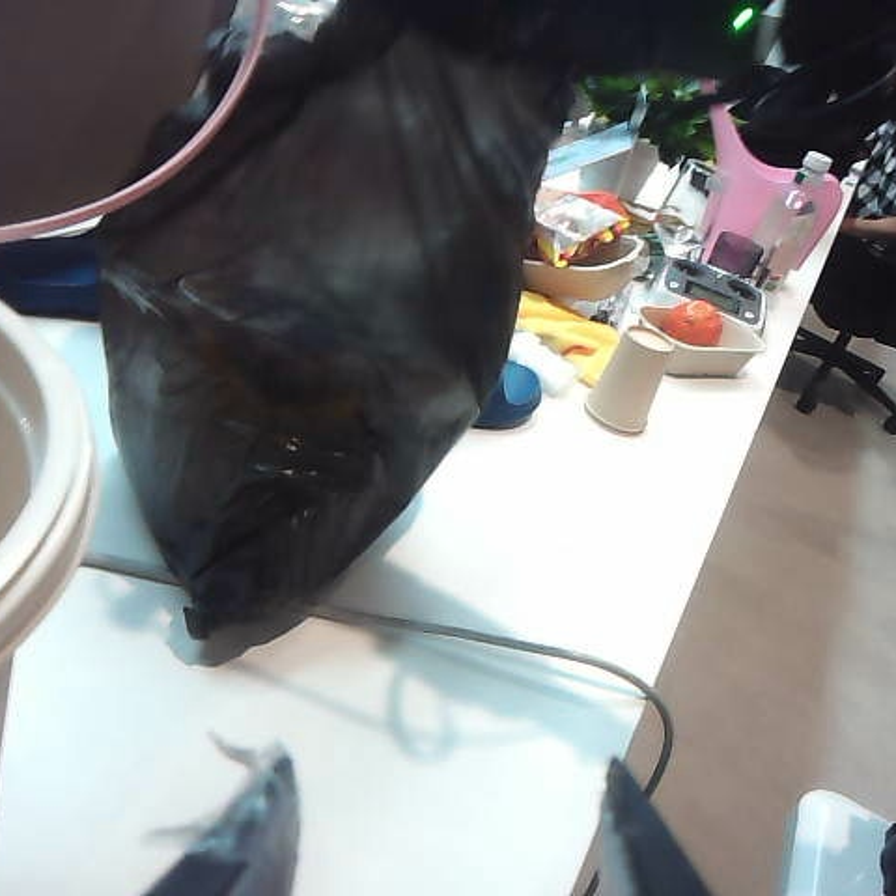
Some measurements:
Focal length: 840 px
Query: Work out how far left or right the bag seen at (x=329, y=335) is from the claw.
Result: Left: 4.0 inches
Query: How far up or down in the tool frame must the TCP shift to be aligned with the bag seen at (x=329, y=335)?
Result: Down: 3.4 inches
